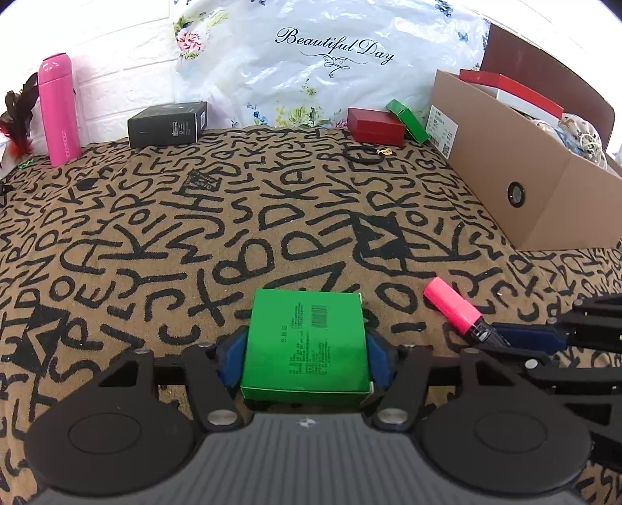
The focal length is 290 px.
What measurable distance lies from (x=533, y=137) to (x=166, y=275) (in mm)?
341

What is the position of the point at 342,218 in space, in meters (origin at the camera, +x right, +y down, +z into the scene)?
(0.031, -0.038, 0.243)

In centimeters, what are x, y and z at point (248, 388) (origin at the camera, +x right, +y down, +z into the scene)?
(-2.6, 5.5, 11.8)

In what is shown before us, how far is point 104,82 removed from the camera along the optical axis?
330 mm

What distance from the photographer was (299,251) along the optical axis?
0.217 m

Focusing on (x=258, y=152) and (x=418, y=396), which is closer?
(x=418, y=396)

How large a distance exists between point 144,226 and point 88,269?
0.065 meters

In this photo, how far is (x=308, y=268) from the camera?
8.09 inches

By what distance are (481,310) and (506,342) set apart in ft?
0.124

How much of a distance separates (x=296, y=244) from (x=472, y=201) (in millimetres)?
220

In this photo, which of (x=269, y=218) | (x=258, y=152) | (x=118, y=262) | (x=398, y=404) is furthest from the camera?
(x=258, y=152)

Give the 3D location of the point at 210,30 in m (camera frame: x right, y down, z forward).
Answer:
(-0.141, -0.341, 0.302)

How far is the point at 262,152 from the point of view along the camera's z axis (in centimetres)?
32.8

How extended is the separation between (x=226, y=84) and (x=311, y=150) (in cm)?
19.6

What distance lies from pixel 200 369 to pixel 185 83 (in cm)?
45.7

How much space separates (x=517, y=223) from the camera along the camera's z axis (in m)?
0.236

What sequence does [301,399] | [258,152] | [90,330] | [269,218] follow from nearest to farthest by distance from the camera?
1. [301,399]
2. [90,330]
3. [269,218]
4. [258,152]

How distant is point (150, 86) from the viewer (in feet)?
1.178

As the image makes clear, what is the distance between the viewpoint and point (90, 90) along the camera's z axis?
0.332m

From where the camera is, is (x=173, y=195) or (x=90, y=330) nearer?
(x=90, y=330)

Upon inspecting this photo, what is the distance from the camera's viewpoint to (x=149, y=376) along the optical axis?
0.074m

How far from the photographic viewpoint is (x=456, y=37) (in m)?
0.303

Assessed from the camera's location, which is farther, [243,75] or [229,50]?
[243,75]
